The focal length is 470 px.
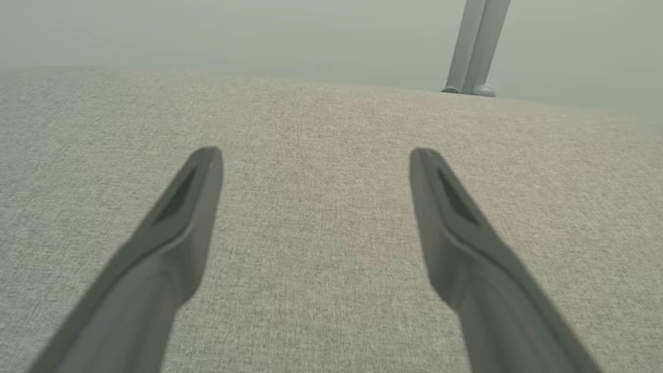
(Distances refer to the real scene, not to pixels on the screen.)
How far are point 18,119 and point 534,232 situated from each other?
388 mm

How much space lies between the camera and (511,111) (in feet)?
1.47

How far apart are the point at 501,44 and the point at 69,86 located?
0.66 metres

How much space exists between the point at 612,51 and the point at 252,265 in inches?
31.07

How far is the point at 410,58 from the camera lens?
2.559 ft

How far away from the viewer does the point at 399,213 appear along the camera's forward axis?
0.984 feet

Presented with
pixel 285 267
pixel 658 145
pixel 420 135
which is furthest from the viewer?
pixel 658 145

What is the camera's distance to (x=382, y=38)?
757mm

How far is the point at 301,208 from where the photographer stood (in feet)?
0.96

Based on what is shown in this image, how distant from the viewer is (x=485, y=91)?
0.83 metres

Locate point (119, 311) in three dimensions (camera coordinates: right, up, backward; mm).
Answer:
(-30, -18, -67)

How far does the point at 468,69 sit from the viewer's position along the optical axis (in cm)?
80.1

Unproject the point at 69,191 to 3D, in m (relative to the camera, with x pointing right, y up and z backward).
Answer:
(-0.166, -0.003, -0.287)

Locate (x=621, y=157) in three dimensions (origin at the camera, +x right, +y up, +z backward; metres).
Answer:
(0.236, 0.024, -0.389)

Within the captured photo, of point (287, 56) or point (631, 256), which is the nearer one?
point (631, 256)

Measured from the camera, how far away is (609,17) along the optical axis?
75.3 centimetres

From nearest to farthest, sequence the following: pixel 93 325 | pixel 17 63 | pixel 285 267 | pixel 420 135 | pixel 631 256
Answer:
pixel 93 325, pixel 285 267, pixel 631 256, pixel 420 135, pixel 17 63

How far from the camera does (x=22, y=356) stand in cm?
20.3

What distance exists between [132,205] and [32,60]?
65.3 cm

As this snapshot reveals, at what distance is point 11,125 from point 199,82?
0.17m

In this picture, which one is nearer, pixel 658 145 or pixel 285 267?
pixel 285 267

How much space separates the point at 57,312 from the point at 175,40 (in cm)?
61.6
